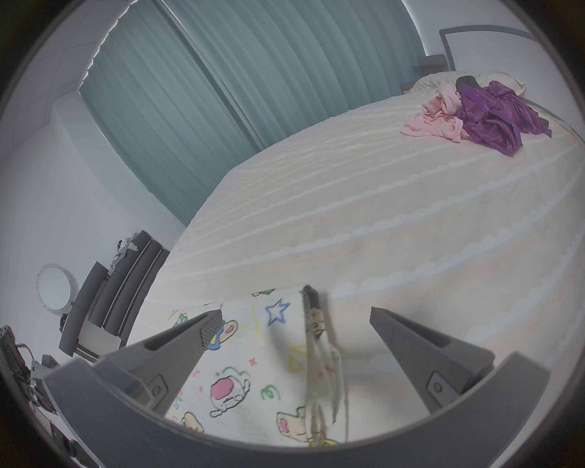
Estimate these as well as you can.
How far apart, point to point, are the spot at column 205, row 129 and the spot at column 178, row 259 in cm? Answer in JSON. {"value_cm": 138.1}
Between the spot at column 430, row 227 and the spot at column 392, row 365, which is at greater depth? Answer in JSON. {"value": "spot at column 430, row 227"}
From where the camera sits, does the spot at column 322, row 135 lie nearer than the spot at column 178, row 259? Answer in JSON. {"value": false}
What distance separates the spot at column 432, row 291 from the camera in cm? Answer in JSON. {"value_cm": 11.3}
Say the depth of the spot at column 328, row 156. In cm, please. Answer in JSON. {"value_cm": 41.9}
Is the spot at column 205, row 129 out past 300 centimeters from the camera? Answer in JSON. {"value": false}
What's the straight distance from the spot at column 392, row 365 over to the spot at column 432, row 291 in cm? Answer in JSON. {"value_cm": 7.6}
